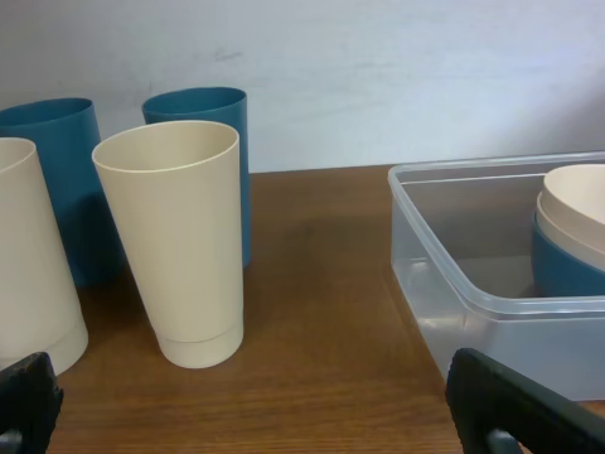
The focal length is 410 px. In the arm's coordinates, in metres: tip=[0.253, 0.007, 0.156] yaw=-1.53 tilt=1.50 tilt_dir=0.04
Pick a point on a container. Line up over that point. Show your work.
Container: pixel (579, 342)
Spot straight below the gripper: below the picture
Error right in the picture: about 0.173 m
Error up in the picture: about 0.097 m
Picture right, in the arm's axes = (cos(yaw), sin(yaw)) = (cos(-1.53), sin(-1.53)) = (0.041, -0.999)
Picture up, in the arm's axes = (-sin(yaw), cos(yaw)) = (0.999, 0.041)
Move = error right * picture right + error up * picture up = 0.173 * (0.041, -0.999) + 0.097 * (0.999, 0.041) = (0.104, -0.169) m
Goal = tip + move = (0.253, 0.007) + (0.104, -0.169) = (0.357, -0.162) m
Length of the move = sqrt(0.104^2 + (-0.169)^2) = 0.198 m
Already lined up (within 0.02 m)? 0.198 >= 0.02, so no
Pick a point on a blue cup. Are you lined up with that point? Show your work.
Blue cup: pixel (56, 121)
Spot straight below the gripper: below the picture
Error right in the picture: about -0.160 m
Error up in the picture: about 0.258 m
Picture right, in the arm's axes = (cos(yaw), sin(yaw)) = (cos(-1.53), sin(-1.53)) = (0.041, -0.999)
Picture up, in the arm's axes = (-sin(yaw), cos(yaw)) = (0.999, 0.041)
Move = error right * picture right + error up * picture up = -0.160 * (0.041, -0.999) + 0.258 * (0.999, 0.041) = (0.251, 0.170) m
Goal = tip + move = (0.253, 0.007) + (0.251, 0.170) = (0.504, 0.177) m
Length of the move = sqrt(0.251^2 + 0.170^2) = 0.303 m
Lined up (within 0.02 m)? 0.303 >= 0.02, so no
